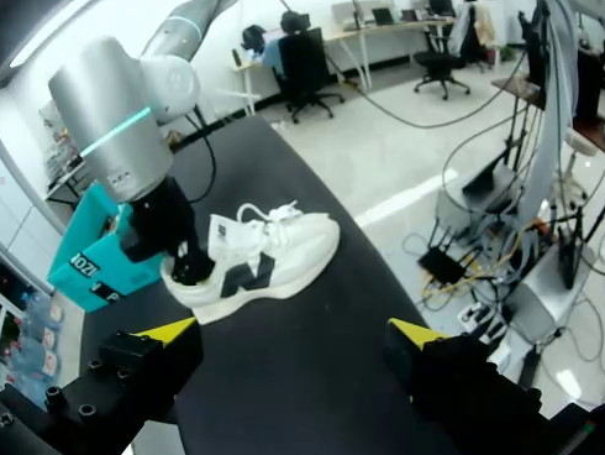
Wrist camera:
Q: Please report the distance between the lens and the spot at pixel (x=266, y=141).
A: It's roughly 0.78 m from the lens.
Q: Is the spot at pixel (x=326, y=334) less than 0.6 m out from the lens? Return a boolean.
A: true
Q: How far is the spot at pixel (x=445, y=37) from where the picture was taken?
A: It's about 1.91 m away.
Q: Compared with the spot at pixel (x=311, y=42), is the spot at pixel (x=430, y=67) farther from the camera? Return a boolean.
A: true
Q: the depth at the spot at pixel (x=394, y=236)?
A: It's 1.34 m away.
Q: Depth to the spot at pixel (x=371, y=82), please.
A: Depth: 2.99 m.
